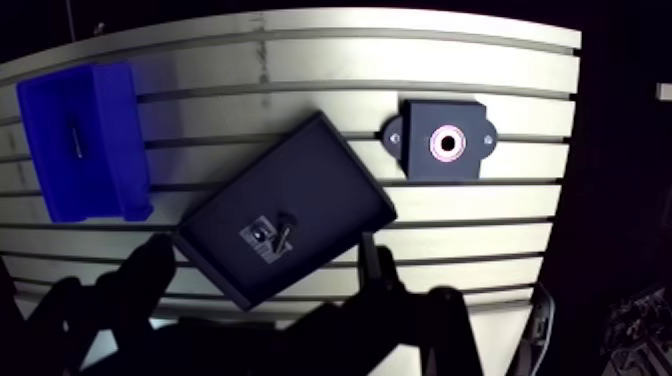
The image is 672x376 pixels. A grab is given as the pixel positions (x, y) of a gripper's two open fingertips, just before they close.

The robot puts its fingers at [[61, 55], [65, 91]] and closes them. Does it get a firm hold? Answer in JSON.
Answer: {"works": true}

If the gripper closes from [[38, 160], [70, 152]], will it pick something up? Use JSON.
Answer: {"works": true}

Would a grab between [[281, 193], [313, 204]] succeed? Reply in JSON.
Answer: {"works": false, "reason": "misses"}

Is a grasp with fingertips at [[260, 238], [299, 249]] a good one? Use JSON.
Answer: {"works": true}

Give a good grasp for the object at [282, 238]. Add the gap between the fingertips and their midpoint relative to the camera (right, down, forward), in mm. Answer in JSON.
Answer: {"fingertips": [[268, 227], [299, 240]], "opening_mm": 35, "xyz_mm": [-51, 38, 405]}

